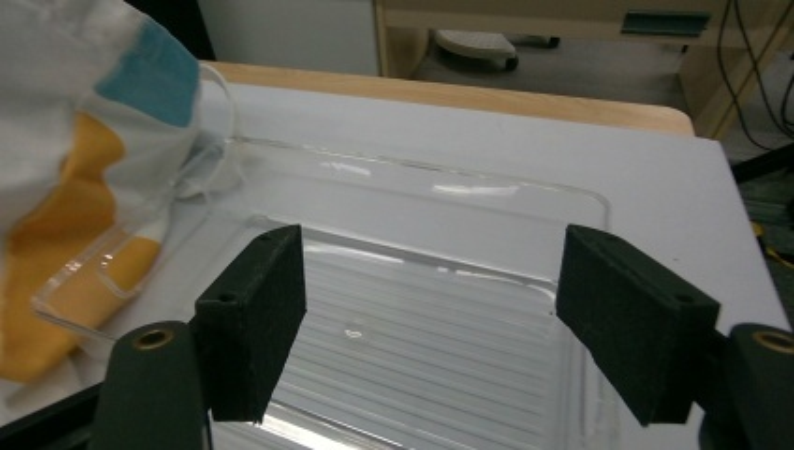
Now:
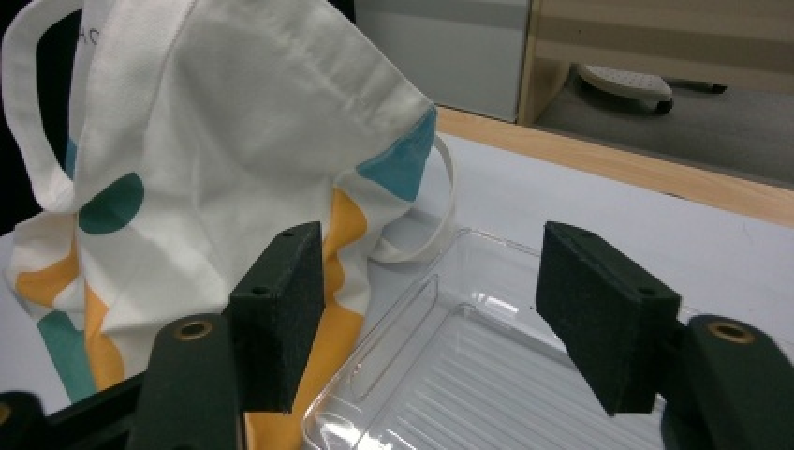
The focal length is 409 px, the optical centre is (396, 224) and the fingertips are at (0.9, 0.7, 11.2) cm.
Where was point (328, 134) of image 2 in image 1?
[33, 47]
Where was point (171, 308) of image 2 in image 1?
out of view
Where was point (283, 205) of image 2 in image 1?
[17, 128]
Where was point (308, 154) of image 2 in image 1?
[21, 72]
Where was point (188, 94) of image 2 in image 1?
out of view
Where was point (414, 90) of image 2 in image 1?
[122, 5]
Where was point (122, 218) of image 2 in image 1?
out of view
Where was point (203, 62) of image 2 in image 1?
out of view
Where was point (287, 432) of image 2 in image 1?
[50, 334]
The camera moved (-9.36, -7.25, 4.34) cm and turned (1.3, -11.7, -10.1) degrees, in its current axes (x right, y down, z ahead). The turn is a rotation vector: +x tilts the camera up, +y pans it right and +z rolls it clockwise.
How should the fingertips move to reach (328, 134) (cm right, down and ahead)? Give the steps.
Match in image 1: (33, 47)
Lens distortion: small
Without the rotation = (33, 47) rotated by (-1.3, 11.7, 10.1) degrees = (192, 35)
Disparity in x = 192 - 328 = -136 px
Pixels from centre = 192 - 396 = -204 px
Depth = (focal length * move right - pixels from centre * move ahead) / disparity = (409 * (-9.36) - (-204) * 4.34) / (-136) = (-3828.24 - (-885.36)) / (-136) = -2942.88 / (-136) = 21.6 cm
Right of the camera = (x - centre x) * depth / focal length = (328 - 396) * 21.6 / 409 = -3.6 cm
Down from the camera = (y - centre y) * depth / focal length = (134 - 224) * 21.6 / 409 = -4.8 cm
From the fingertips = (right, down, depth) - fingertips = (-3.6, -4.8, 21.6) - (0.9, 0.7, 11.2) = (-4.5, -5.5, 10.4) cm
Between the fingers? no
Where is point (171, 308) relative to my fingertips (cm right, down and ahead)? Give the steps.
Match in image 1: out of view, so can't triangulate
Estimated depth ≈ 21.5 cm
Right of the camera = (x - centre x) * depth / focal length = (171 - 396) * 21.5 / 409 = -11.8 cm
Down from the camera = (y - centre y) * depth / focal length = (308 - 224) * 21.5 / 409 = 4.4 cm
From the fingertips = (right, down, depth) - fingertips = (-11.8, 4.4, 21.5) - (0.9, 0.7, 11.2) = (-12.7, 3.7, 10.3) cm
Between the fingers? no
